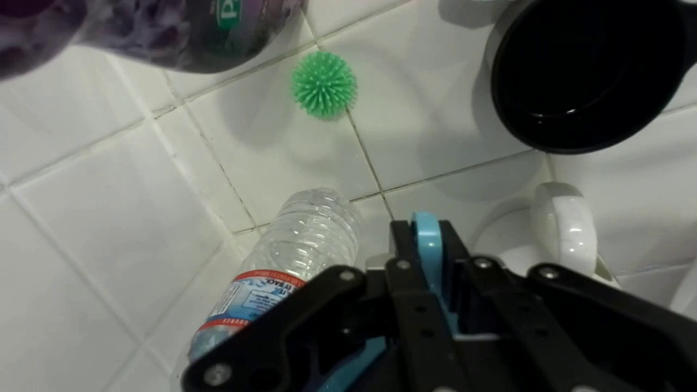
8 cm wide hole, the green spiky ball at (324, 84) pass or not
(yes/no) Yes.
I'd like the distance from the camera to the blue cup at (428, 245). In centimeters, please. 14.9 cm.
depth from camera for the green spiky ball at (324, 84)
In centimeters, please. 23.1 cm.
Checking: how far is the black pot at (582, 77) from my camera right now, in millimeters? 217 mm.
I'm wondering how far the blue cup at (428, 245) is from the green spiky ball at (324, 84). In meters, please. 0.125 m.
